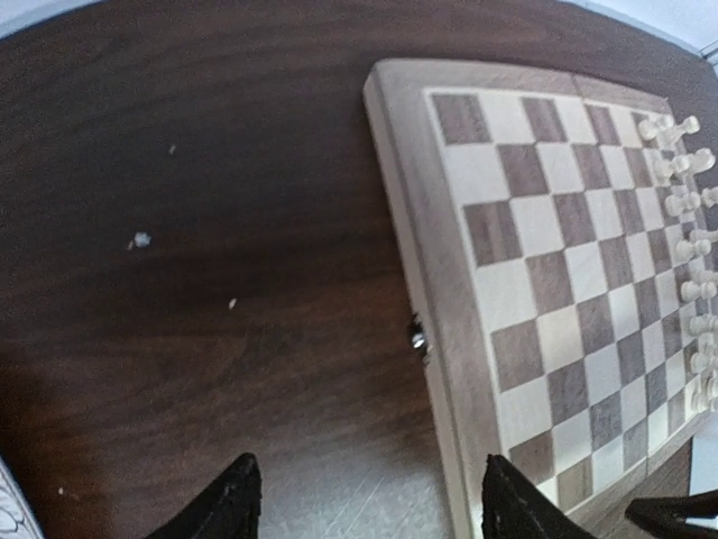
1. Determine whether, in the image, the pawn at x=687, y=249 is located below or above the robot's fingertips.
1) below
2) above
2
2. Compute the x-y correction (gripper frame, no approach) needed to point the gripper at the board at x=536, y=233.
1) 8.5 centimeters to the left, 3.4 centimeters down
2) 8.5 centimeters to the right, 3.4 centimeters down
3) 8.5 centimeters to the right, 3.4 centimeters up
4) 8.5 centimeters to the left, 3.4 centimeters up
3
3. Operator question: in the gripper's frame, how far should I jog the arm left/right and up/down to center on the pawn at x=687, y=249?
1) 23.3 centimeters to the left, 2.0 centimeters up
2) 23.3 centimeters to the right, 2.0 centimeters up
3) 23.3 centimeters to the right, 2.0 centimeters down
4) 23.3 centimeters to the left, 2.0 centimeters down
2
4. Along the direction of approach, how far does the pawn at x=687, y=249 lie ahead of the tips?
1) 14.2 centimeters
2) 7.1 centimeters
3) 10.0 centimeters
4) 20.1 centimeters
1
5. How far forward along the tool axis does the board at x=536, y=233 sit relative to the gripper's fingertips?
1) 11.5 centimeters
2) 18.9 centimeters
1
